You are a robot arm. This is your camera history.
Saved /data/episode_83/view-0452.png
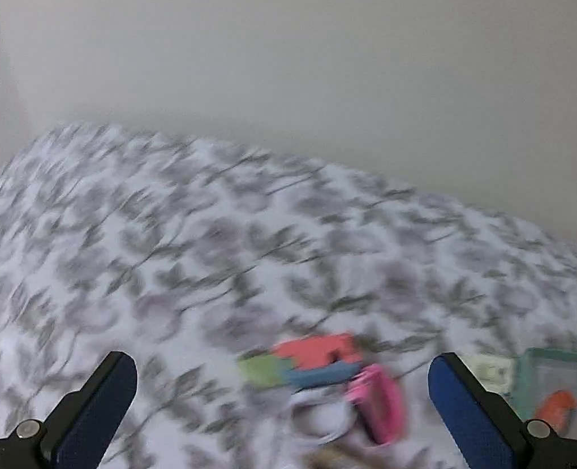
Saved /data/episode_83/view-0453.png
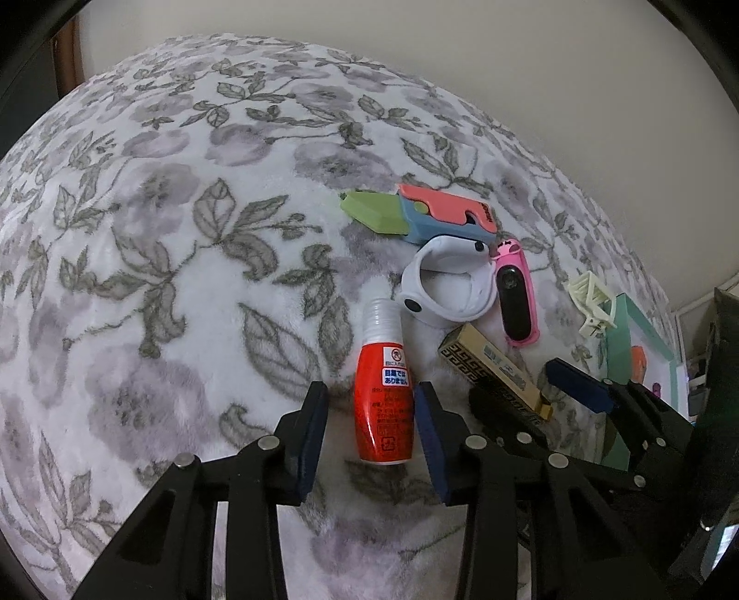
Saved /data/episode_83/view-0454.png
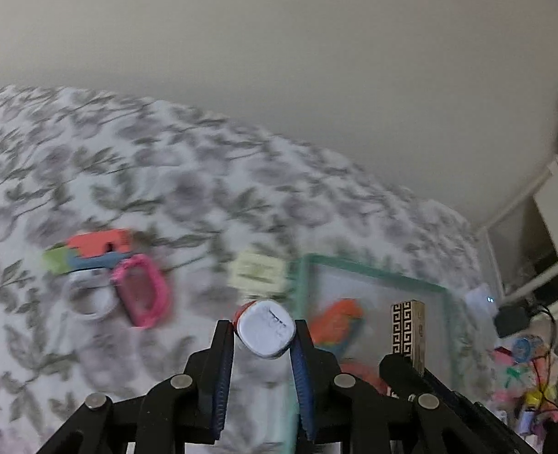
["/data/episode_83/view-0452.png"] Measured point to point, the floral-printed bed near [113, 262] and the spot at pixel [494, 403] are 39.3 cm apart.
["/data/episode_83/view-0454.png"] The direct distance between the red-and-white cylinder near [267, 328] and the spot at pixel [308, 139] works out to 42.2 cm.
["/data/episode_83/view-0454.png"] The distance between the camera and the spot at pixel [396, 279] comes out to 33.6 cm.
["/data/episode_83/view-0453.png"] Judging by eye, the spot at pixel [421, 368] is 14.6 cm from the camera.
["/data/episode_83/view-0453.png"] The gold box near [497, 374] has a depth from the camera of 13.4 cm.
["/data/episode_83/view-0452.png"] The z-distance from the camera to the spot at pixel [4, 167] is 51.1 cm.
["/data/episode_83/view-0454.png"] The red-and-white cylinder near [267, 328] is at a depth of 10.9 cm.
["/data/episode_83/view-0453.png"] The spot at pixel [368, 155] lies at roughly 19.7 cm from the camera.
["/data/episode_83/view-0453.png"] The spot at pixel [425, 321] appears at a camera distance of 15.4 cm.
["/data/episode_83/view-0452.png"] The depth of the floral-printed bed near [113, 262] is 36.8 cm.
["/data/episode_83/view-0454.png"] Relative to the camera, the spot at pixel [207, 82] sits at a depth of 42.1 cm.
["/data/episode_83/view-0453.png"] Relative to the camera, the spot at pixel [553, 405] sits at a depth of 16.5 cm.
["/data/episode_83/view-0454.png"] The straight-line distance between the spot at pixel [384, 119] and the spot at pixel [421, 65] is 12.3 cm.
